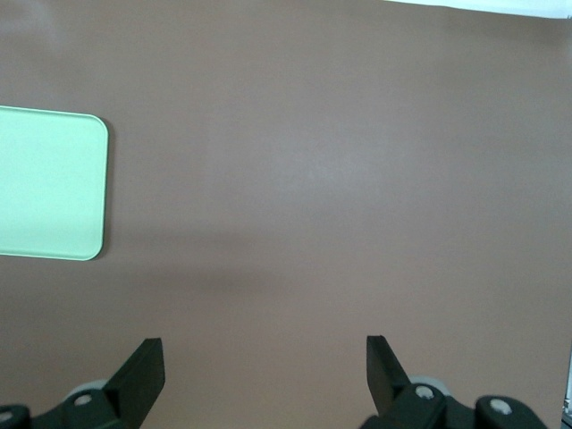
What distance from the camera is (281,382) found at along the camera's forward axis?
26.37 inches

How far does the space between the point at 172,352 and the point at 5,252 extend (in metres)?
0.354

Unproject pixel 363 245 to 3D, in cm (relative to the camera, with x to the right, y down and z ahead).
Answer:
(14.3, 5.6, 66.0)

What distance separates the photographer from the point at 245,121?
63.5 cm

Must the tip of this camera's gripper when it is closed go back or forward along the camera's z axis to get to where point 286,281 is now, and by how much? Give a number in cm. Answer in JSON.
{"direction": "forward", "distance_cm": 49.4}

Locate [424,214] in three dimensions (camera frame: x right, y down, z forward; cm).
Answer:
(26.2, -0.4, 66.2)

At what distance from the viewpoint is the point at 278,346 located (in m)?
0.665

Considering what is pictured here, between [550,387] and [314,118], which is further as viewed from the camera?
[550,387]

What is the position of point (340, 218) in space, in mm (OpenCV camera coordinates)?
(99, 5, 655)

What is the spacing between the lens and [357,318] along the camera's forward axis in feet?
2.195

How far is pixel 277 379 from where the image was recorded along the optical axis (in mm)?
669

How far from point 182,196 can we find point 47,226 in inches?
9.90

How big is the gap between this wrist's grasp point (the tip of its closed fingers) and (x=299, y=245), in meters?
0.492

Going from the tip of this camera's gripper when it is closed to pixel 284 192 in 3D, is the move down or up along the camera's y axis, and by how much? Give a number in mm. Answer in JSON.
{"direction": "up", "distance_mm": 103}

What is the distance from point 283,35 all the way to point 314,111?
14.8 cm

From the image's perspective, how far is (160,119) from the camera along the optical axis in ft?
2.060

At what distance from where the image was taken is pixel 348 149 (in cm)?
64.8

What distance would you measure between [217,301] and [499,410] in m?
0.603

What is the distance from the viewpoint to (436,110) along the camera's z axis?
651mm

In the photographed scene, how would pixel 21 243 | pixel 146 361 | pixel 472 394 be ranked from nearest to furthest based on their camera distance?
pixel 146 361, pixel 21 243, pixel 472 394

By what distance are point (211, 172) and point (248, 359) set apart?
363 millimetres

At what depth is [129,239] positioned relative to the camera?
0.639 metres

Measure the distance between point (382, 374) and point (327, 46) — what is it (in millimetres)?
631

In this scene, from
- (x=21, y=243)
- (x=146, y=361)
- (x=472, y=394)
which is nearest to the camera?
(x=146, y=361)

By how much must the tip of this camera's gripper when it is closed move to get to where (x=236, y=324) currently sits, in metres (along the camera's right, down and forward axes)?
(-0.088, 0.148, 0.494)

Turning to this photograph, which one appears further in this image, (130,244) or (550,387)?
(550,387)

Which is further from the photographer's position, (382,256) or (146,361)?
(382,256)
